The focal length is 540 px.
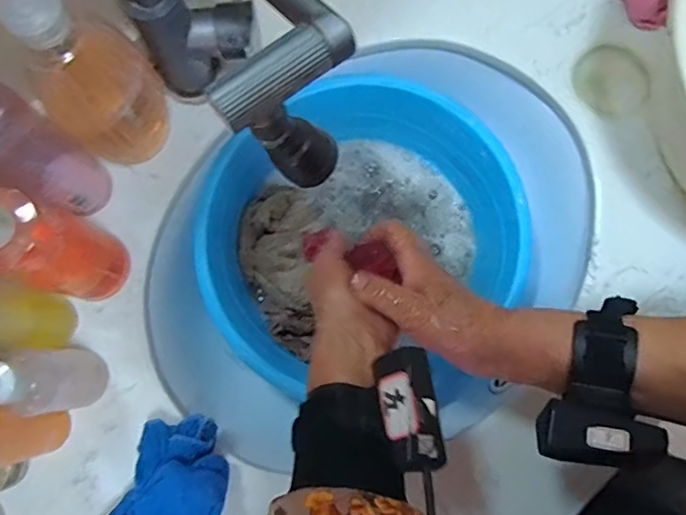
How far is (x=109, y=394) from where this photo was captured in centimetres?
45.6

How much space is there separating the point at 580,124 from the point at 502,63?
0.09m

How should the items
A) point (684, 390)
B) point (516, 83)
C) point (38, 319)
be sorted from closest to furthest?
point (684, 390)
point (38, 319)
point (516, 83)

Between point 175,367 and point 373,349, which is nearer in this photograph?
point 373,349

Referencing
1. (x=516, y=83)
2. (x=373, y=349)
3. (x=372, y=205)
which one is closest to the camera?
(x=373, y=349)

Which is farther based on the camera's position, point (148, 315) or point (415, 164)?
point (415, 164)

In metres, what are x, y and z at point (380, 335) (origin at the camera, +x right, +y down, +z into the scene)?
(0.027, 0.057, 0.394)

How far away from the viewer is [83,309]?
47.6 cm

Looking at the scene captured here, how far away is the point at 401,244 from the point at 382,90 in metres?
0.20

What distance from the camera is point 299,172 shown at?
337 mm

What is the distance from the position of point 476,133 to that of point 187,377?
352mm

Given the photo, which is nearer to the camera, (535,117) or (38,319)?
(38,319)

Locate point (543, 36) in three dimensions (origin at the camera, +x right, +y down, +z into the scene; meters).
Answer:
(0.194, -0.213, 0.522)

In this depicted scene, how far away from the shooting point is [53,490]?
17.62 inches

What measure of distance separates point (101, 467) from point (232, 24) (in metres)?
0.38

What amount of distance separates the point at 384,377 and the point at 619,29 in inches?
16.87

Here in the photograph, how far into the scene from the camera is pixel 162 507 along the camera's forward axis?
1.287ft

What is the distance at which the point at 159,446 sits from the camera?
414 millimetres

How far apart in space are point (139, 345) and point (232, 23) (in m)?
0.28

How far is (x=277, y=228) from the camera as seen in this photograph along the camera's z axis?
57.4 cm

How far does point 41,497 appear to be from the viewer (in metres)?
0.45

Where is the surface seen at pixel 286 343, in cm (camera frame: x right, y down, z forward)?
(-5.8, 8.9, 55.3)

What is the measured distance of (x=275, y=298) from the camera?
0.57m
